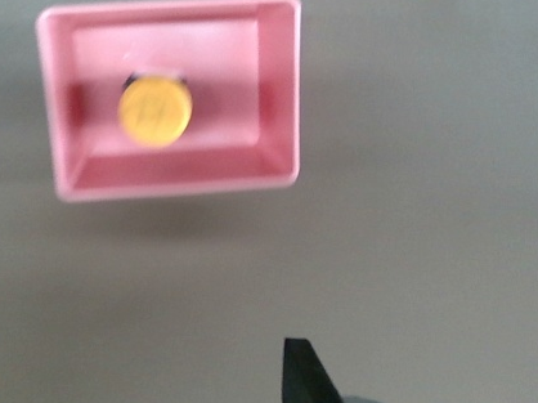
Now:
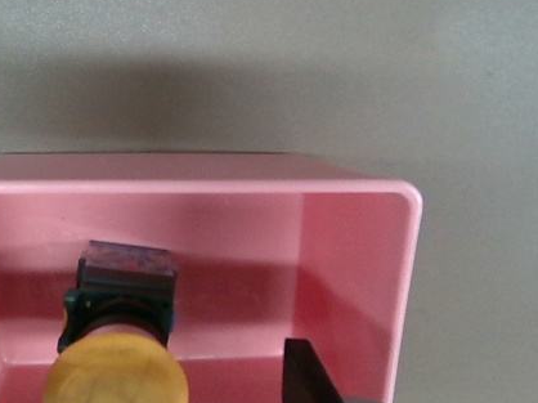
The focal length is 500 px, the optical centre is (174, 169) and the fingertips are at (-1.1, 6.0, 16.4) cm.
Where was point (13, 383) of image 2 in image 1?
[95, 161]
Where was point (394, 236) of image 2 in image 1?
[290, 31]
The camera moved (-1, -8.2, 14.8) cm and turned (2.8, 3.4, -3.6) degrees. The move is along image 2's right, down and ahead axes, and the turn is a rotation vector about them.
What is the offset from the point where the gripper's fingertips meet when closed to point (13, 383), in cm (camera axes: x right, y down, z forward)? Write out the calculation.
In image 1: (95, 161)
Lens distortion: small
Without the rotation = (95, 161) rotated by (-2.8, -3.4, 3.6) degrees = (64, 180)
Disparity in y = 180 - 383 = -203 px
Pixels from centre = 180 - 169 = 11 px
Depth = (focal length · move down - pixels from centre · move ahead) / disparity = (500 · (-8.2) - 11 · 14.8) / (-203) = (-4100 - 162.8) / (-203) = -4262.8 / (-203) = 21.0 cm
Right of the camera = (x - centre x) · depth / focal length = (13 - 174) · 21.0 / 500 = -6.8 cm
Down from the camera = (y - centre y) · depth / focal length = (383 - 169) · 21.0 / 500 = 9.0 cm
From the fingertips = (right, down, depth) - fingertips = (-6.8, 9.0, 21.0) - (-1.1, 6.0, 16.4) = (-5.7, 3.0, 4.6) cm
Between the fingers? no
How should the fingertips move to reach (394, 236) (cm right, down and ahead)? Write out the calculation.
In image 1: (290, 31)
Lens distortion: small
Without the rotation = (290, 31) rotated by (-2.8, -3.4, 3.6) degrees = (265, 65)
Disparity in y = 65 - 236 = -171 px
Pixels from centre = 65 - 169 = -104 px
Depth = (focal length · move down - pixels from centre · move ahead) / disparity = (500 · (-8.2) - (-104) · 14.8) / (-171) = (-4100 - (-1539.2)) / (-171) = -2560.8 / (-171) = 15.0 cm
Right of the camera = (x - centre x) · depth / focal length = (394 - 174) · 15.0 / 500 = 6.6 cm
Down from the camera = (y - centre y) · depth / focal length = (236 - 169) · 15.0 / 500 = 2.0 cm
From the fingertips = (right, down, depth) - fingertips = (6.6, 2.0, 15.0) - (-1.1, 6.0, 16.4) = (7.7, -4.0, -1.4) cm
Between the fingers? no
